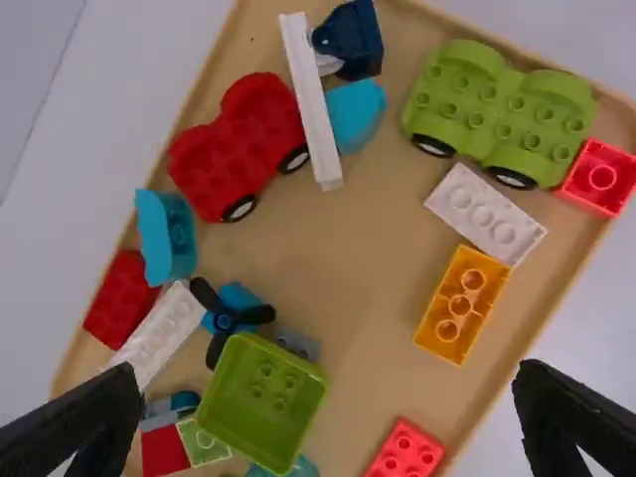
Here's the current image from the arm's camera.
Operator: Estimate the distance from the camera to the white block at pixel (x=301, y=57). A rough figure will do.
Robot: I'd say 22 cm.
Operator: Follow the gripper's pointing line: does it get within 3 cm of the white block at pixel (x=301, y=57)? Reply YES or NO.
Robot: NO.
